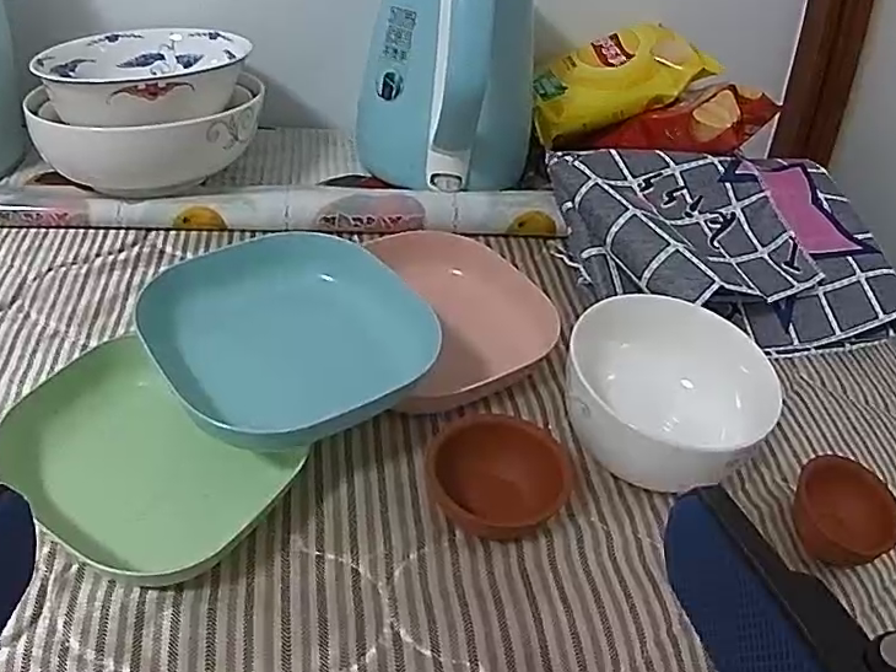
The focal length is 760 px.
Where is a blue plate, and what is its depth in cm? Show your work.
Position in the image: (286, 339)
Endpoints: (170, 385), (403, 285)
Size in the image = √((403 − 170)² + (385 − 285)²) = 254 px
True size ≈ 13.5 cm
Distance = focal length × true size ÷ size in the image = 760 × 13.5 ÷ 254 = 40.4 cm
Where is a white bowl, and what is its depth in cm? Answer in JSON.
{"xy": [674, 394], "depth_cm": 40.5}
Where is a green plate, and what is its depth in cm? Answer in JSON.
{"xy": [102, 450], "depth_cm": 36.7}
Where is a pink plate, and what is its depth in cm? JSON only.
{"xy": [497, 322], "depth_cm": 47.5}
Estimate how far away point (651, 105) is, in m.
0.60
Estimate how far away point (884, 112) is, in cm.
61.7
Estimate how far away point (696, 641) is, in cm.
29.3
